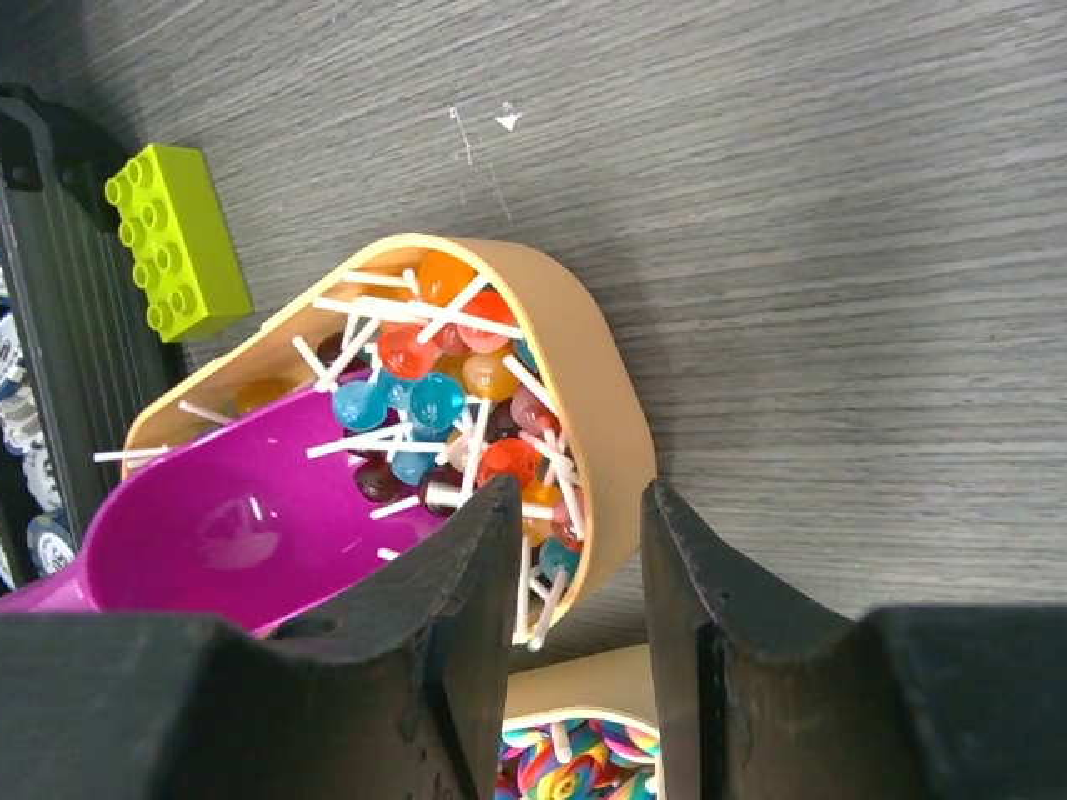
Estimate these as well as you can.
| the yellow-green block seen at (187, 274) span (inches) | 3 |
| the tan tray seen at (556, 309) observed depth (inches) | 6 |
| farther object (the magenta scoop seen at (235, 534) | the yellow-green block seen at (187, 274)) | yellow-green block |
